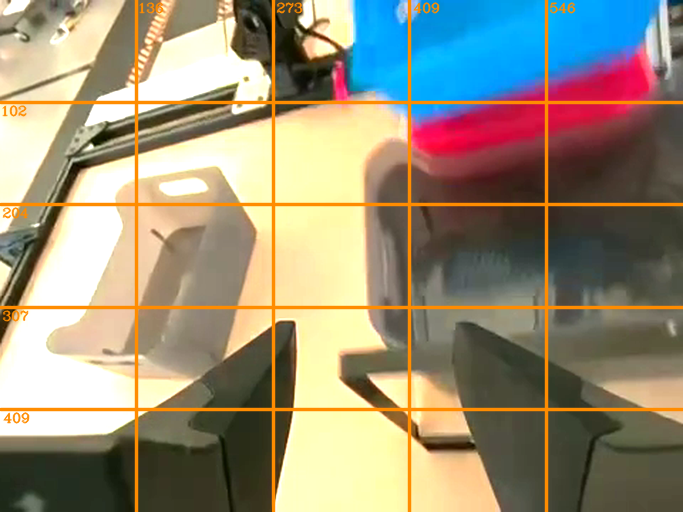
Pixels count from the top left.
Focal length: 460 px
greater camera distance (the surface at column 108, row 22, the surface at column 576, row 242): The surface at column 108, row 22
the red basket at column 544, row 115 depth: 28.4 cm
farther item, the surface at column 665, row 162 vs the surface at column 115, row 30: The surface at column 115, row 30
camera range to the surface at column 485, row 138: 29.6 cm
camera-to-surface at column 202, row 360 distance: 39.4 cm
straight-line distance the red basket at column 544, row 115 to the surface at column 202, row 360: 32.1 cm
